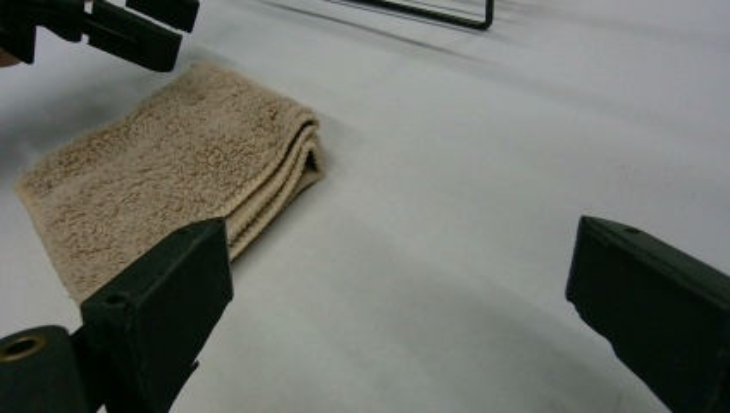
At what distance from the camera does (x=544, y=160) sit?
0.16 metres

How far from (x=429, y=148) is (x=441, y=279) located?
0.216 ft

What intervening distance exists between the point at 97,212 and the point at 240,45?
161 mm

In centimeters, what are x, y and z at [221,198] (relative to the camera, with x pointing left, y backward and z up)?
(6.3, -16.4, 0.3)

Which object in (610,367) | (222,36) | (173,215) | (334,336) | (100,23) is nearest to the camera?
(610,367)

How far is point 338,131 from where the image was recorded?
0.640ft

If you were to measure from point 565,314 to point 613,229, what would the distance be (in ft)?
0.17

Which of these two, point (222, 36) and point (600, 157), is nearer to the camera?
point (600, 157)

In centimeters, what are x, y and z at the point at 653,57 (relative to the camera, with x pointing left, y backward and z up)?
(-13.9, -17.8, 7.1)

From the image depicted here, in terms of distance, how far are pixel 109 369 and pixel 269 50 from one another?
0.794ft

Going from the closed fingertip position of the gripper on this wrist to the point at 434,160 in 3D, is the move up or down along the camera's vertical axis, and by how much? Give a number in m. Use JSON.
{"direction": "up", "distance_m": 0.027}

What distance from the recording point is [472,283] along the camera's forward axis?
0.13 m

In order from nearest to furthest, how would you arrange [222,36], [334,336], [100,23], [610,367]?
[610,367] → [334,336] → [100,23] → [222,36]

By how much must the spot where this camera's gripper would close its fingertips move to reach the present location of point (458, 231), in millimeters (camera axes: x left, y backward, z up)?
(-28, -34, -3)

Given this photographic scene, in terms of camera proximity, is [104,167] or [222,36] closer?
[104,167]

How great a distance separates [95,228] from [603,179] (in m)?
0.22

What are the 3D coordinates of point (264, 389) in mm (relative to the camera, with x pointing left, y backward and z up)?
(34, -127, -63)

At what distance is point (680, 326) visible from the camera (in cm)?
6.5

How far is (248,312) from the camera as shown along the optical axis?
0.479 feet

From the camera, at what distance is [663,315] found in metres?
0.07

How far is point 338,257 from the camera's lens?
0.15 m

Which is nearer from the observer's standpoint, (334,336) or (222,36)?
(334,336)

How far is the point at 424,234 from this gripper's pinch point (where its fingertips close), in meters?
0.04

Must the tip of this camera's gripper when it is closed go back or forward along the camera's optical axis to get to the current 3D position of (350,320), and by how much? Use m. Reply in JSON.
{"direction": "forward", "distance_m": 0.023}

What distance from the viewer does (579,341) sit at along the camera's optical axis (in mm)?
116

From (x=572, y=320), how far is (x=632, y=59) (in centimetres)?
14.0

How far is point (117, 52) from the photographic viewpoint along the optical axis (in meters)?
0.20
